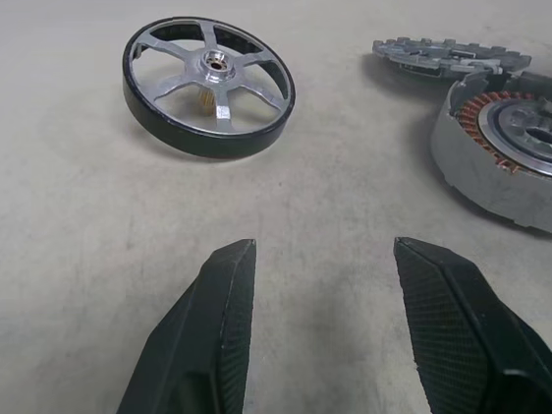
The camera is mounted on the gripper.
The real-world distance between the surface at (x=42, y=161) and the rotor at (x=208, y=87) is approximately 7.8 centimeters.
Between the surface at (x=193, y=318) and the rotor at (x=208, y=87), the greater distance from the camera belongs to the rotor at (x=208, y=87).
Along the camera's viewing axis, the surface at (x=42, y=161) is 16.6 centimeters out.
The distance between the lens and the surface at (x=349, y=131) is 19.8 centimeters.
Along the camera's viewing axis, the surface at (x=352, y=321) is 12.5 centimeters out.
